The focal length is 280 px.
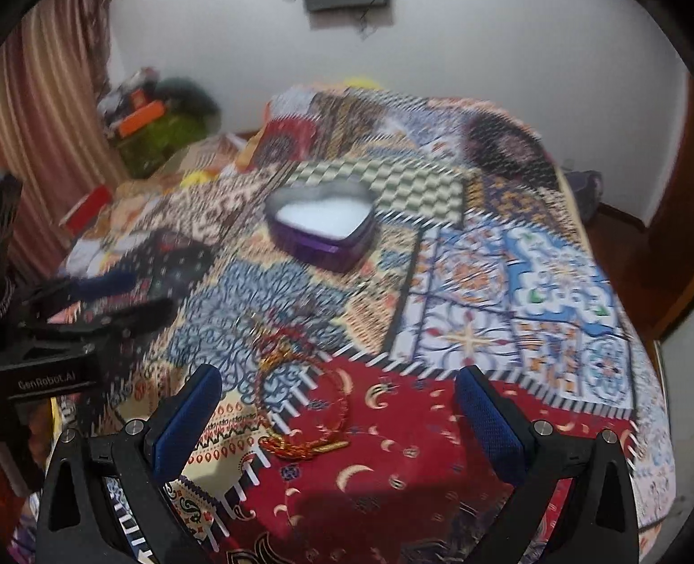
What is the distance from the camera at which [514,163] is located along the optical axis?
49.7 cm

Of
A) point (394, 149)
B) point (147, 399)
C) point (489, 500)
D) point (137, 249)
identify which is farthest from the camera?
point (394, 149)

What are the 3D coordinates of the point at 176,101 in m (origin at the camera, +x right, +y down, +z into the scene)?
(-0.965, -1.056, 1.126)

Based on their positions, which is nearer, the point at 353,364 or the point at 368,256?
the point at 353,364

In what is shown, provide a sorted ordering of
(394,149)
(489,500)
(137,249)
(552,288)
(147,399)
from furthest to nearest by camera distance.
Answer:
1. (394,149)
2. (137,249)
3. (552,288)
4. (147,399)
5. (489,500)

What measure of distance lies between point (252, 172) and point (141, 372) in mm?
283

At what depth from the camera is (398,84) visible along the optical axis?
3.669 ft

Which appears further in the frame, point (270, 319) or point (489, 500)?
point (270, 319)

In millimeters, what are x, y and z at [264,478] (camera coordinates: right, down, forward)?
(-34, 83, 93)

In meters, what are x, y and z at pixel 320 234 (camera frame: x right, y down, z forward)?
(-0.019, -0.035, 0.200)

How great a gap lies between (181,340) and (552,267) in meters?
0.318

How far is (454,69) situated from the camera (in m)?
0.969

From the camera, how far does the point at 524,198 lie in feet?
0.981

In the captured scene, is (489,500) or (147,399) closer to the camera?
(489,500)

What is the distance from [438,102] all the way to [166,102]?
142.2 centimetres

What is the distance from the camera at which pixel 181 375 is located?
147 millimetres

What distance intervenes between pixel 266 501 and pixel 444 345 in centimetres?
13.3

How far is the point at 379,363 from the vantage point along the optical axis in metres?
0.153

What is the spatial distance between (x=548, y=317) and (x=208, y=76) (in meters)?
1.903

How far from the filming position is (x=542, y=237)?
0.237 m

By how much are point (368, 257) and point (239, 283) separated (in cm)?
10.7

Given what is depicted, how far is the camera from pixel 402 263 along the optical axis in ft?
0.735

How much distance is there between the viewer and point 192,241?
267 millimetres
